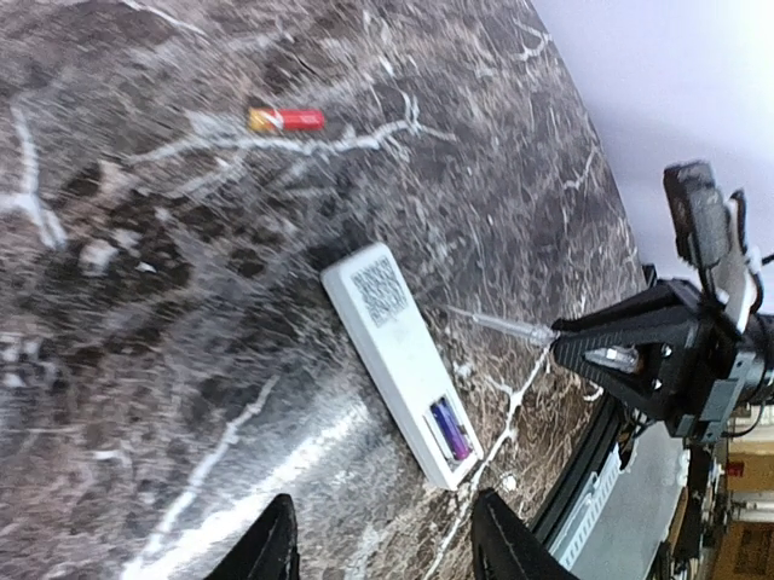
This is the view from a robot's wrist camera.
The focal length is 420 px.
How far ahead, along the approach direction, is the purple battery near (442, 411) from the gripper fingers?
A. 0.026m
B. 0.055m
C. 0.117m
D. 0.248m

C

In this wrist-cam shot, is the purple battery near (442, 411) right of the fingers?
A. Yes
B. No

A

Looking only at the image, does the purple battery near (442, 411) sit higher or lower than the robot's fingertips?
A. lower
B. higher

B

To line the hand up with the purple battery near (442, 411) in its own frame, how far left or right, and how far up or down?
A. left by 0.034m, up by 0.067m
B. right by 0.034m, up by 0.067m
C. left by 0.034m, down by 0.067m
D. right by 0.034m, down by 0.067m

D

